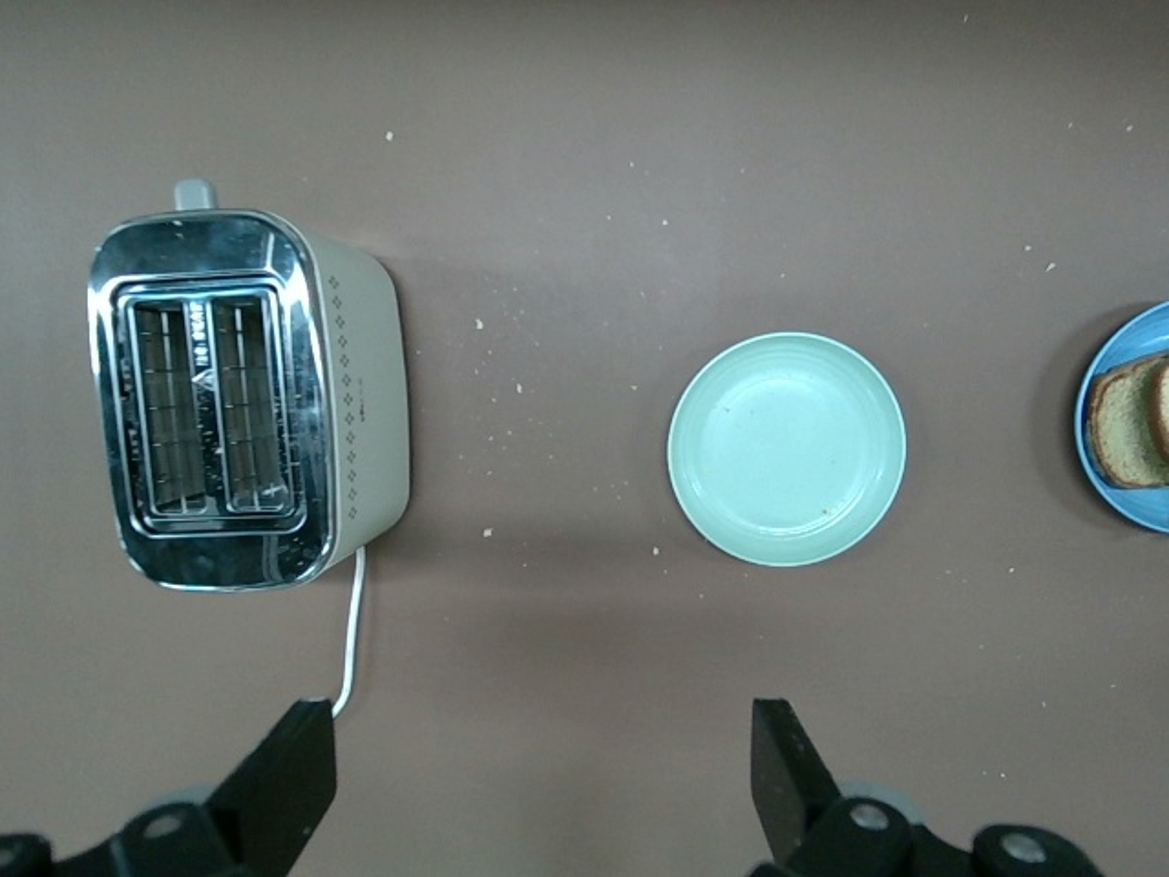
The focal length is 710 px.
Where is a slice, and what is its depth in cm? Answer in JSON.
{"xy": [1129, 461], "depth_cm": 58.2}
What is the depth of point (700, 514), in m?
0.61
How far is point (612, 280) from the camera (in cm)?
61.1
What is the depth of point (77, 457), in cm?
65.3
